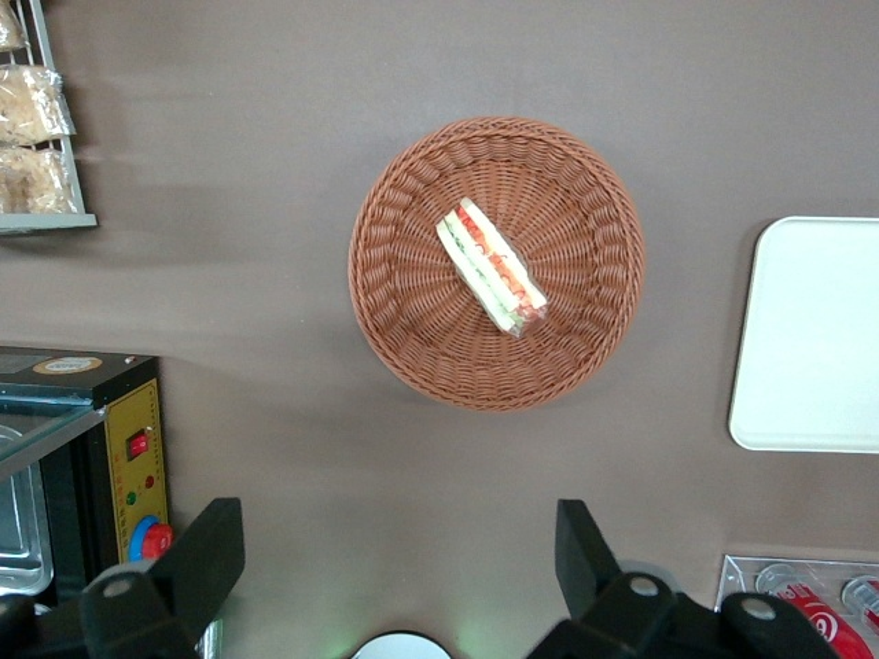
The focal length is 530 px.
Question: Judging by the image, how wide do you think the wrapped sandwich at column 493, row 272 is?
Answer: ~5.3 cm

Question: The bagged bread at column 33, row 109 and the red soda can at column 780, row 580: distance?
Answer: ~98.0 cm

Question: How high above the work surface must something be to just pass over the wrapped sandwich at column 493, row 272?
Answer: ~13.0 cm

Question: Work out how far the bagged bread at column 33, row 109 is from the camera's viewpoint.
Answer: ~52.4 cm

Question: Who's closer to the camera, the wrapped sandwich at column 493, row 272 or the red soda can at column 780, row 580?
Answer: The wrapped sandwich

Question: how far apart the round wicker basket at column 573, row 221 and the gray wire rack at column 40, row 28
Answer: ~57.0 cm

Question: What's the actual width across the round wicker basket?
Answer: ~29.1 cm

